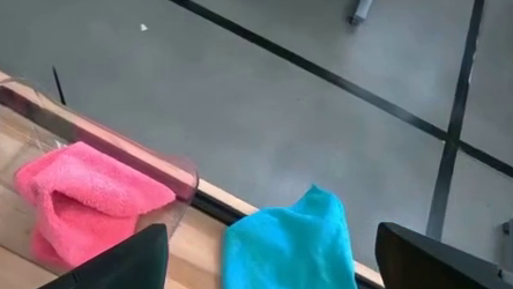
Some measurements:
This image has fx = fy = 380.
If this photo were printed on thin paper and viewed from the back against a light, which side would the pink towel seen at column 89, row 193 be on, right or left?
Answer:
right
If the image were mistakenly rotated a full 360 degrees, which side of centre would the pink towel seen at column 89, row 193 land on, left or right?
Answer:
left
